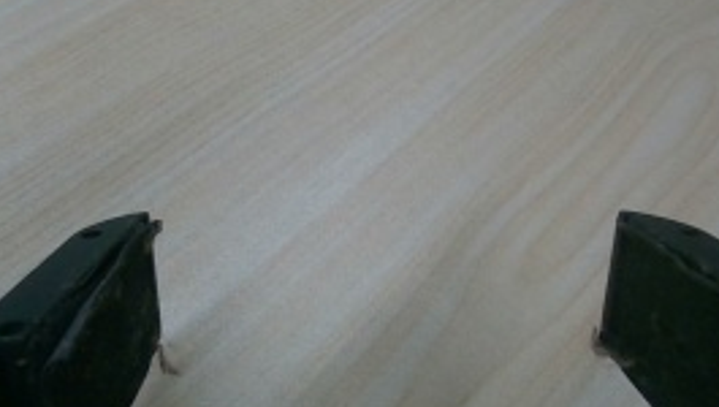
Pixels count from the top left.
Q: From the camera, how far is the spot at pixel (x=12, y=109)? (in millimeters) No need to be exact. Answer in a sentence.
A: The distance between the lens and the spot at pixel (x=12, y=109) is 134 millimetres.
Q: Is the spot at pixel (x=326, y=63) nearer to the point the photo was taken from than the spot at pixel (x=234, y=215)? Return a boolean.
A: false
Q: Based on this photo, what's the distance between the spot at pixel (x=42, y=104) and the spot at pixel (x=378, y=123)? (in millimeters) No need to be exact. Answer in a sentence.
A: As the crow flies, the spot at pixel (x=42, y=104) to the spot at pixel (x=378, y=123) is 82 millimetres.
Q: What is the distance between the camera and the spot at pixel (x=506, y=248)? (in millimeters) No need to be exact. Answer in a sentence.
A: The photo places the spot at pixel (x=506, y=248) at a depth of 142 millimetres.
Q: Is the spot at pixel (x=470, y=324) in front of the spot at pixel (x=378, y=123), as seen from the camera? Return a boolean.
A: true
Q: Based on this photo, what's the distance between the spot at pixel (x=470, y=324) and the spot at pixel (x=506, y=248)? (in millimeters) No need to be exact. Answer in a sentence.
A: distance from the spot at pixel (x=470, y=324) to the spot at pixel (x=506, y=248) is roughly 22 millimetres
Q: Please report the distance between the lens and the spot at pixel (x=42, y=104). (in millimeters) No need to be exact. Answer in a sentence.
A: The depth of the spot at pixel (x=42, y=104) is 137 millimetres.
